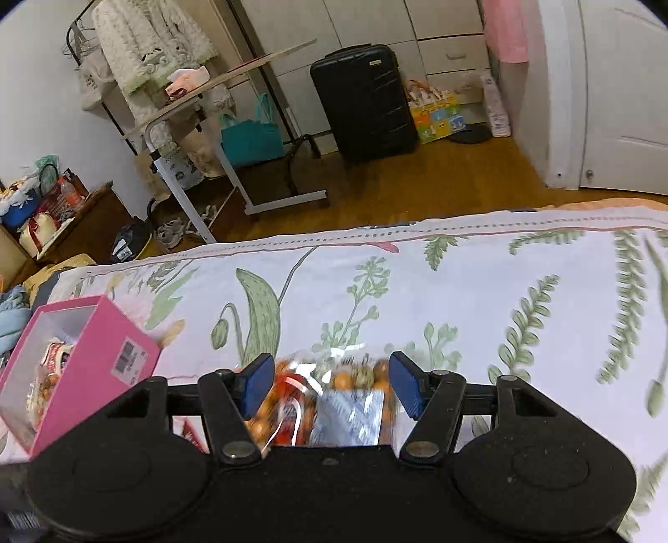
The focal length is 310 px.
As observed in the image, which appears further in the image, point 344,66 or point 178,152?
point 178,152

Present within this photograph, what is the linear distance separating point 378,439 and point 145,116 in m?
1.453

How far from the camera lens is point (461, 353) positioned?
0.707 feet

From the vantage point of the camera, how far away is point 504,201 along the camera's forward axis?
0.949 m

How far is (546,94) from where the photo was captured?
0.679m

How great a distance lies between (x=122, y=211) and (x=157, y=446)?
146.6cm

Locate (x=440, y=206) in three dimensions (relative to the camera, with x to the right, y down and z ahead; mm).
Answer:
(397, -301, 1038)

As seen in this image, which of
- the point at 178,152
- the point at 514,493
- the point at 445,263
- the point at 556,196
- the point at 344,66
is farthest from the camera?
the point at 178,152

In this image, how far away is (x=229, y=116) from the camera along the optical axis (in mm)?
1353

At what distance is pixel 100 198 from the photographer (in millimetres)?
1026

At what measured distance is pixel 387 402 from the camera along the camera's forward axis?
186 millimetres

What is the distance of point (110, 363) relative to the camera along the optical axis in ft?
0.889

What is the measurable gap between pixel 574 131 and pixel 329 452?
1.203 meters

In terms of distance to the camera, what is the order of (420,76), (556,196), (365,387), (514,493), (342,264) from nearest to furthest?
(514,493)
(365,387)
(342,264)
(556,196)
(420,76)

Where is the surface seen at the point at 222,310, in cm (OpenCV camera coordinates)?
(-12.6, 2.3, 35.0)

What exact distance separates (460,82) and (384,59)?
1.544 feet

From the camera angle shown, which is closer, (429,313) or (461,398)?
(461,398)

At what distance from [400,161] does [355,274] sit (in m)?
1.193

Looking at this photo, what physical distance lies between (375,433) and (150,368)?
0.290 metres

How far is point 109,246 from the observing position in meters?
1.076

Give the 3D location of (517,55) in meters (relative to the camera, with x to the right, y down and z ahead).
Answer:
(0.663, -0.829, 0.703)

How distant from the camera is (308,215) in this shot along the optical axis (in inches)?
48.72
